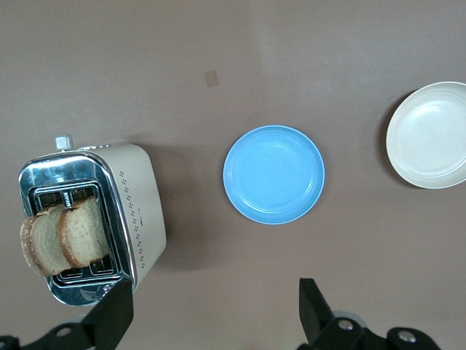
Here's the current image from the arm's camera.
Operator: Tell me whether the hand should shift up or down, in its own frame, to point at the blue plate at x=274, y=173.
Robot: up
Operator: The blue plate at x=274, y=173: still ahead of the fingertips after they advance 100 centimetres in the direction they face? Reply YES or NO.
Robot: NO
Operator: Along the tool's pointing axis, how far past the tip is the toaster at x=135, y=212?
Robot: 300 millimetres
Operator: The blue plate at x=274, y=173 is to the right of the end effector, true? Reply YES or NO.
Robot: YES
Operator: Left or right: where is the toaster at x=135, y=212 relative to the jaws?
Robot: left
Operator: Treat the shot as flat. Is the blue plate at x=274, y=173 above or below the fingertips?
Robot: above
